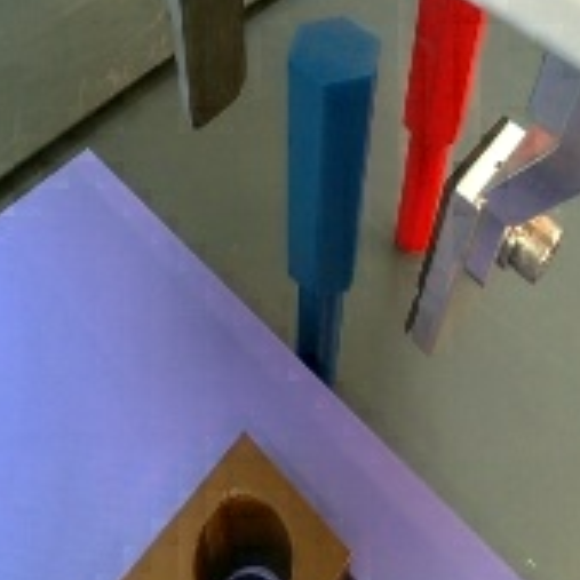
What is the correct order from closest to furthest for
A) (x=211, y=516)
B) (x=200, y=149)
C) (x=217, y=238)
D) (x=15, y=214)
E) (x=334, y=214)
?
(x=211, y=516)
(x=334, y=214)
(x=15, y=214)
(x=217, y=238)
(x=200, y=149)

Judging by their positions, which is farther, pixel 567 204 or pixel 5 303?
pixel 567 204

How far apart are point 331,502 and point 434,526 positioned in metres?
0.022

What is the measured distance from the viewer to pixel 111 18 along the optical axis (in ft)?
0.897

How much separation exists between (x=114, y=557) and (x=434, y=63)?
145mm

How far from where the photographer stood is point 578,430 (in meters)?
0.188

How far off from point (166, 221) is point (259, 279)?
5.0cm

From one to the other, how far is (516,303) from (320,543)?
14.5 centimetres

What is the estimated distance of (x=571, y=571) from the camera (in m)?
0.164

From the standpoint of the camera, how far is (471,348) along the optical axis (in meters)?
0.206

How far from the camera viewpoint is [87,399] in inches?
5.11

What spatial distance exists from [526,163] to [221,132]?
0.194m

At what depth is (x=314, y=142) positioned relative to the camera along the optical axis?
0.417 ft

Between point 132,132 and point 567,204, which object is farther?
point 132,132

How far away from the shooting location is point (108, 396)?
13.1cm

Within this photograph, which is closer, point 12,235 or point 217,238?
point 12,235

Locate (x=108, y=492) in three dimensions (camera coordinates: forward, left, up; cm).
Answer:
(11.8, 4.1, -3.4)

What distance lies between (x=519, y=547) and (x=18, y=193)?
0.236m

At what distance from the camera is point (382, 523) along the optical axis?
11.5 centimetres

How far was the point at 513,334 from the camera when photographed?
0.685 feet

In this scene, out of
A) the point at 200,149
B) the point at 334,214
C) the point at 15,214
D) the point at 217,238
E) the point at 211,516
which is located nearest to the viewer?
the point at 211,516

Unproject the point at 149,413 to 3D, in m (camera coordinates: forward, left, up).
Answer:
(0.128, 0.034, -0.022)

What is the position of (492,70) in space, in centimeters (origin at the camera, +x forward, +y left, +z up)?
(30.0, -11.2, 9.1)
